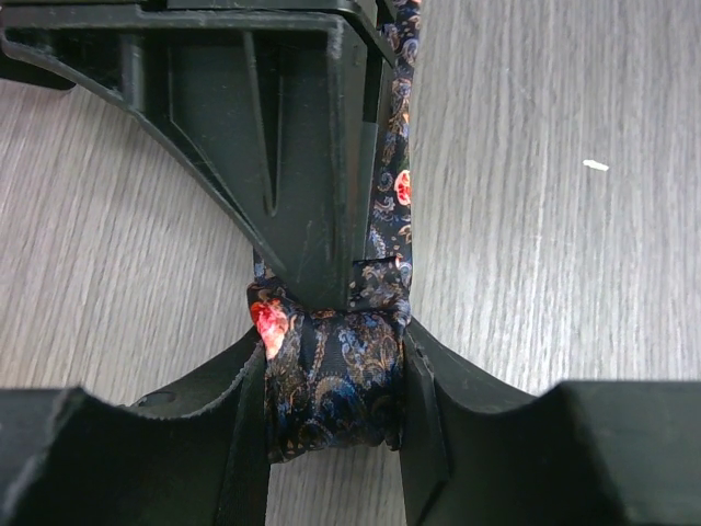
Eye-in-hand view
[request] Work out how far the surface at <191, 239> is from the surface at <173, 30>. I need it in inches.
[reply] About 3 inches, straight-line.
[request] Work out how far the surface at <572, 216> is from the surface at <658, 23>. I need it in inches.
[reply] About 4 inches, straight-line.
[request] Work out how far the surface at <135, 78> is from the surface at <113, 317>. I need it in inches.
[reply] About 4 inches, straight-line.
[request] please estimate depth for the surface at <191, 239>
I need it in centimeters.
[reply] That's 17 centimeters.
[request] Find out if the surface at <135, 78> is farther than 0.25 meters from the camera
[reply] Nope.
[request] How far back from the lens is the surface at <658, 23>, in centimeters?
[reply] Around 17 centimeters.
